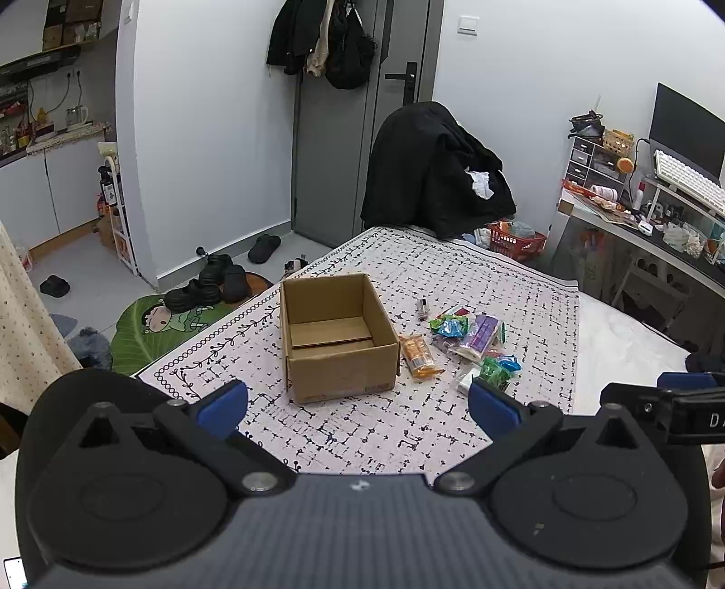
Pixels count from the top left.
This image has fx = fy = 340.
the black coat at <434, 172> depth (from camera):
86.2 centimeters.
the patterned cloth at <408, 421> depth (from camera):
44.1 centimeters.
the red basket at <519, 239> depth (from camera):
84.9 centimeters.
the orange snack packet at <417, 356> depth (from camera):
52.2 centimeters.
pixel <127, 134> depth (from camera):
98.5 centimeters.
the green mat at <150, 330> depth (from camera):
114.6 centimeters.
